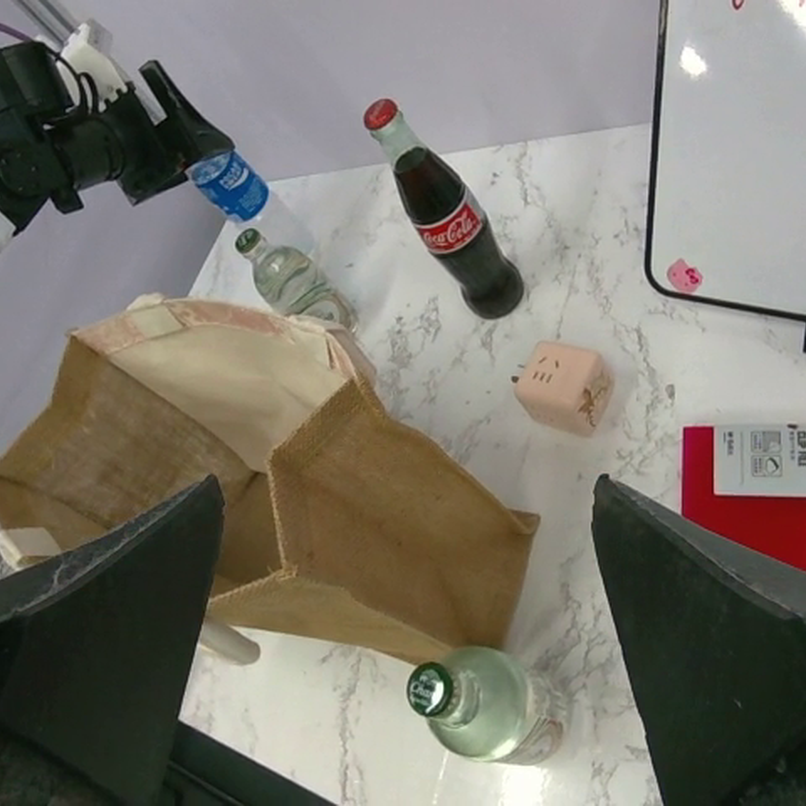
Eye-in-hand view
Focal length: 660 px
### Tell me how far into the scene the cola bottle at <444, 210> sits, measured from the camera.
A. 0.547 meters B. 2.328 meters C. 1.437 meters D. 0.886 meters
A. 0.547 meters

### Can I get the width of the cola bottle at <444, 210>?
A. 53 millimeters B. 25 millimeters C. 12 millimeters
A. 53 millimeters

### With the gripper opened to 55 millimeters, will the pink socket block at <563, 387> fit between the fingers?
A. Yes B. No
B. No

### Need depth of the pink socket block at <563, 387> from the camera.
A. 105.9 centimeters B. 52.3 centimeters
B. 52.3 centimeters

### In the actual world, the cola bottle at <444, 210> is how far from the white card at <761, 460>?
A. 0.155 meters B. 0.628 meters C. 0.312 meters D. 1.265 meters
C. 0.312 meters

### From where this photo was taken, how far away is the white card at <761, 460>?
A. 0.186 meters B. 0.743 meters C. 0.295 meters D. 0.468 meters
D. 0.468 meters

